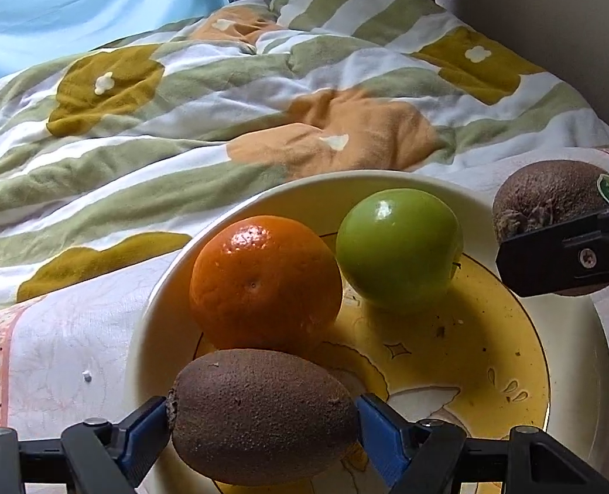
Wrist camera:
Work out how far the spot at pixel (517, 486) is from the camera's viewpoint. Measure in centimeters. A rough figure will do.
7 cm
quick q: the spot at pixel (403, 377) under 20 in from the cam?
yep
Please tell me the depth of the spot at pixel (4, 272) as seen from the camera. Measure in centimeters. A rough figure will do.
52 cm
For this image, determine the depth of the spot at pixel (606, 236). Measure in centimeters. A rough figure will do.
8 cm
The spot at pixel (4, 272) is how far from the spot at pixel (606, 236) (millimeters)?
666 mm
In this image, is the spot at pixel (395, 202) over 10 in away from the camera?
nope
